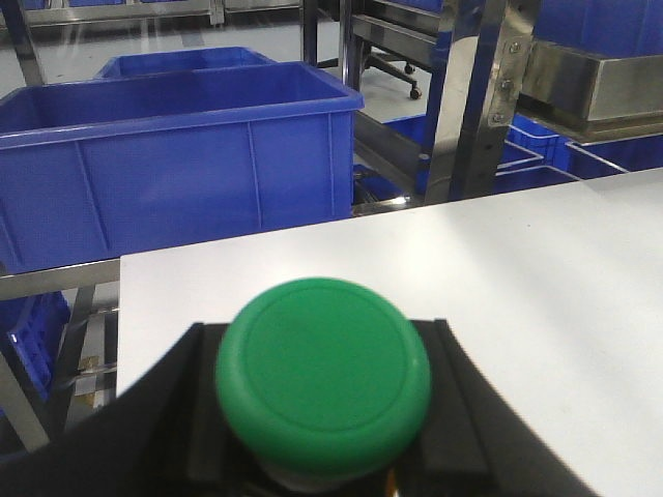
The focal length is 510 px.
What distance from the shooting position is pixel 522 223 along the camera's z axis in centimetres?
61.9

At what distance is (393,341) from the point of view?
91 millimetres

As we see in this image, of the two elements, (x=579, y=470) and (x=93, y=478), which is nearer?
(x=93, y=478)

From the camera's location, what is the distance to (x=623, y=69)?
1.895ft

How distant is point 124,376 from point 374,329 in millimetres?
400

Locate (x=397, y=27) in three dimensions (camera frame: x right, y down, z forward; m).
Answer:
(0.158, -0.393, 1.023)

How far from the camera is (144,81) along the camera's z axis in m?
0.86

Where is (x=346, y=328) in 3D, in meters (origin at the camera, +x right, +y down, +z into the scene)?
(0.005, 0.019, 0.094)

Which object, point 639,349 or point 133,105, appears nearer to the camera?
point 639,349

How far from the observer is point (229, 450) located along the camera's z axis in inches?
3.36

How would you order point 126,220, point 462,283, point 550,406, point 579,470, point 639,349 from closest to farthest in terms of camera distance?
1. point 579,470
2. point 550,406
3. point 639,349
4. point 462,283
5. point 126,220

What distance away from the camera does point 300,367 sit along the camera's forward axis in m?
0.09

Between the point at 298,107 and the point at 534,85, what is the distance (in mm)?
319

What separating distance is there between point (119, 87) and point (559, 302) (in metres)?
0.73

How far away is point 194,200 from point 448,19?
37.3 centimetres

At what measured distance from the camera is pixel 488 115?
719 mm

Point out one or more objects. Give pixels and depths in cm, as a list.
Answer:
- green button [323,378]: 8.5 cm
- matt white table [539,269]: 55.4 cm

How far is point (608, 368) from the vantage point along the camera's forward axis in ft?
1.47
